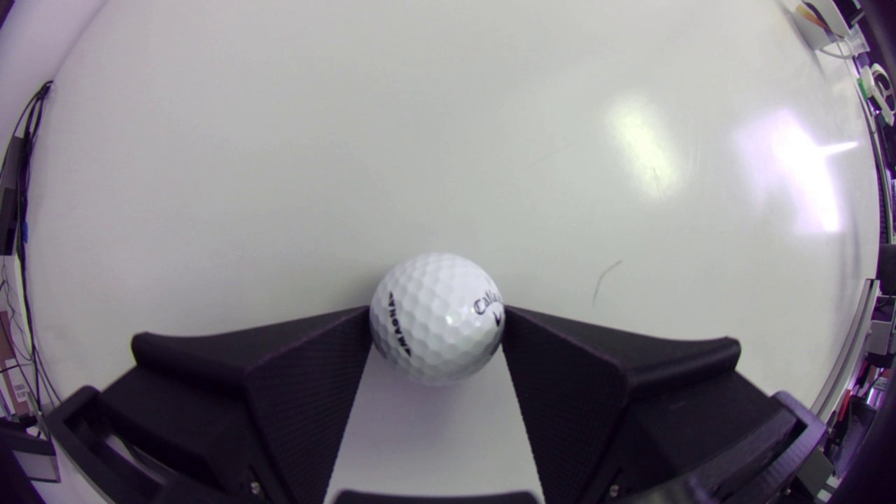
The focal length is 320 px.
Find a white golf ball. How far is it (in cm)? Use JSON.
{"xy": [437, 305], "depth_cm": 10.5}
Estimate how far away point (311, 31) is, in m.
0.133
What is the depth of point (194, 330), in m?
0.128
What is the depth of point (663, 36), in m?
0.125
